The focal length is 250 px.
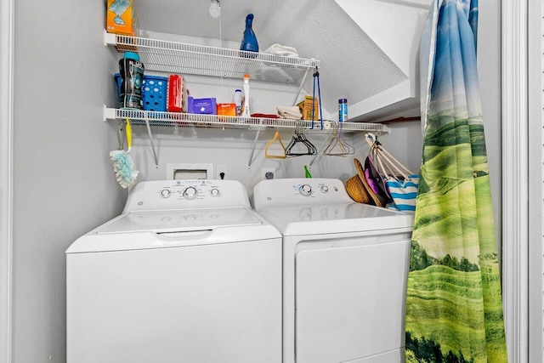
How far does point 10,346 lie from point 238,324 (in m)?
0.59

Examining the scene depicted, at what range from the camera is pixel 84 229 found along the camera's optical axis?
1.00 metres

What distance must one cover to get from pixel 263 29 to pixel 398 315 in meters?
1.85

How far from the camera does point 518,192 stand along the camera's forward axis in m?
0.98

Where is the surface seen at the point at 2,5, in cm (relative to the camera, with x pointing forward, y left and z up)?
(58, 63, 41)

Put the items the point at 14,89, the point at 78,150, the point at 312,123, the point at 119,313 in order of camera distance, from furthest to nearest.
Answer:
1. the point at 312,123
2. the point at 78,150
3. the point at 119,313
4. the point at 14,89

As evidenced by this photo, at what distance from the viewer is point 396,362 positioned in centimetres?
108

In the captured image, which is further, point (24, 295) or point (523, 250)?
point (523, 250)

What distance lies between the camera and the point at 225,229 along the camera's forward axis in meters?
0.90

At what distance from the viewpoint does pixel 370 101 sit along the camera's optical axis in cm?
158

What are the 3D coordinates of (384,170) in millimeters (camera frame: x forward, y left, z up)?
(1390, -632, 62)

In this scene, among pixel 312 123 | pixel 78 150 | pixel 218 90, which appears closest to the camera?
pixel 78 150

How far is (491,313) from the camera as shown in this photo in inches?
37.9

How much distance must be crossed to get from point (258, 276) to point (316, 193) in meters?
0.83

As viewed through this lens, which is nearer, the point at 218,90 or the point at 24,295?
the point at 24,295

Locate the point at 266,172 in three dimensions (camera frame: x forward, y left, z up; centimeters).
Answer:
(188, 4, 7)

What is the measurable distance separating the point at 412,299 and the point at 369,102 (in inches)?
44.9

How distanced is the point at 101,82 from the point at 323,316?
1462 mm

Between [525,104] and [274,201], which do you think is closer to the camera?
[525,104]

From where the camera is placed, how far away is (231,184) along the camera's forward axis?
1519mm

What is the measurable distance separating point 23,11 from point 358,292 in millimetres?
1403

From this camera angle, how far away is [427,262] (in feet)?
3.37

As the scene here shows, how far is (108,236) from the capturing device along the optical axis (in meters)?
0.80
